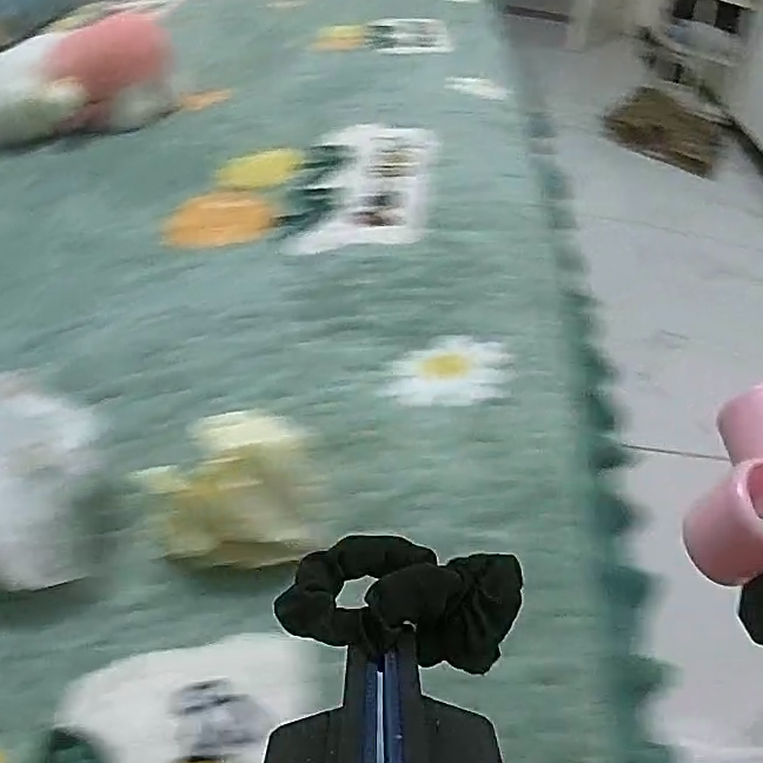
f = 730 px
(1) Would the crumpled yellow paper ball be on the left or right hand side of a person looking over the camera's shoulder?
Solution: Left
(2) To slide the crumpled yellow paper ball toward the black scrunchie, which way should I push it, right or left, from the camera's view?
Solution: Right
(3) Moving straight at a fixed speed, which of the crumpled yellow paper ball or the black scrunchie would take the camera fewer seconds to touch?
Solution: The black scrunchie
